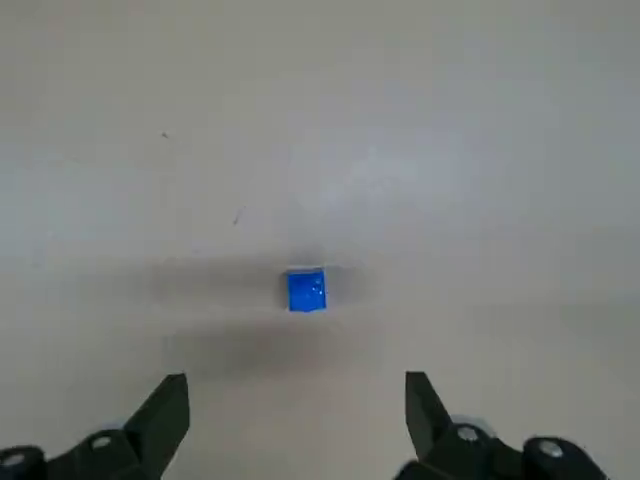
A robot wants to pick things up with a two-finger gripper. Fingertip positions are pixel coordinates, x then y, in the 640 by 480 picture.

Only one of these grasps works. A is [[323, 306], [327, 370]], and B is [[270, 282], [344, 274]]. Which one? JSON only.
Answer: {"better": "B", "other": "finger_hits_object"}

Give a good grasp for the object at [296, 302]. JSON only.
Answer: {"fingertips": [[278, 288], [337, 286]]}

